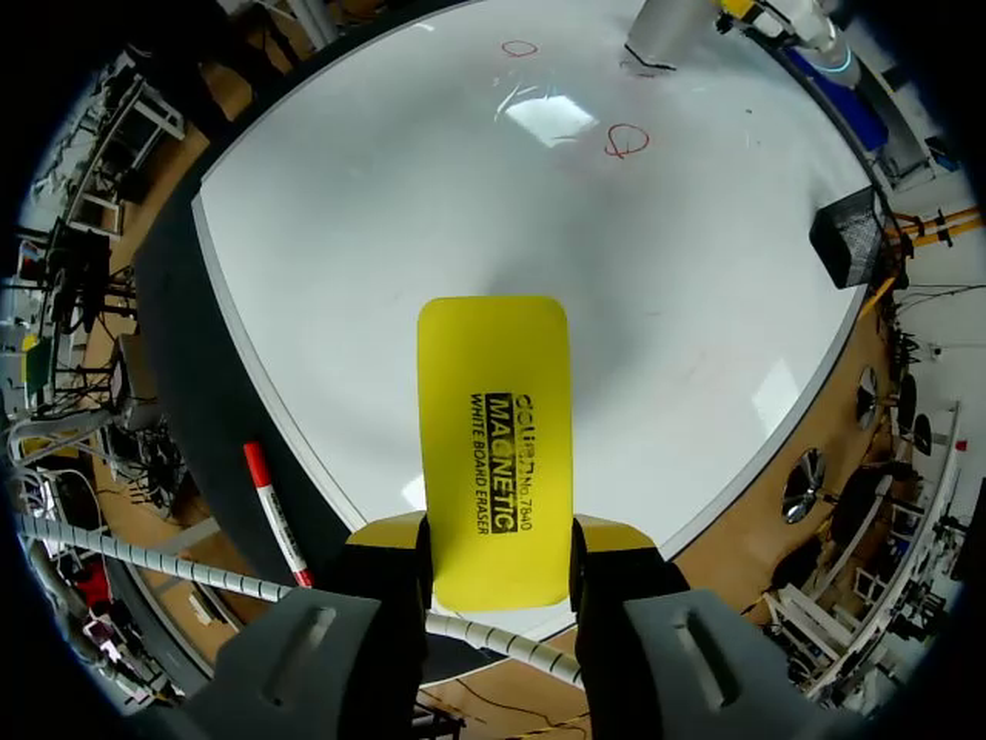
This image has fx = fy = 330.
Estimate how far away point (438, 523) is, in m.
0.088
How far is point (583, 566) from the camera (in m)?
0.072
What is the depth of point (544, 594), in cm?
8.7
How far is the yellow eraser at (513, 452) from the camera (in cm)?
9.6
